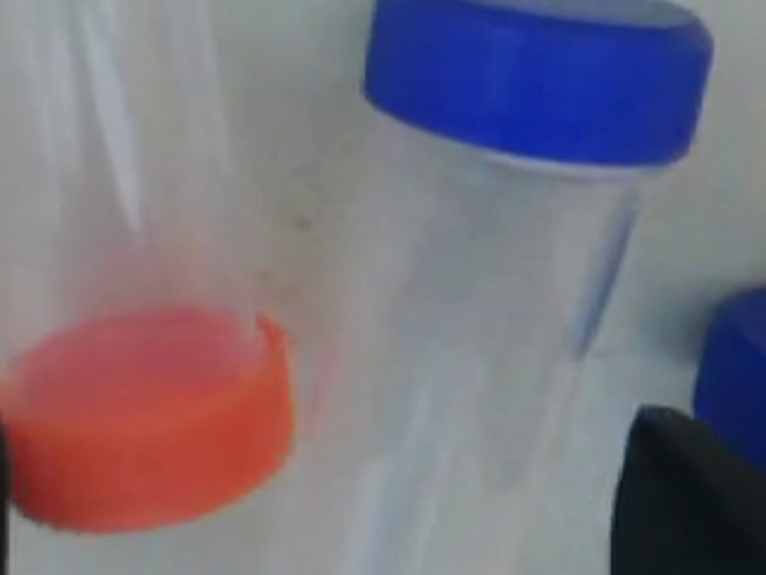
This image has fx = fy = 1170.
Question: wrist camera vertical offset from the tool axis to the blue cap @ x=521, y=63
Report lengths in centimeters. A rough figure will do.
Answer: up 4

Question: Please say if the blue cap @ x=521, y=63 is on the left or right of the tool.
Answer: right

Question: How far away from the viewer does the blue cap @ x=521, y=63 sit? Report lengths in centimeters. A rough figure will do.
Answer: 12

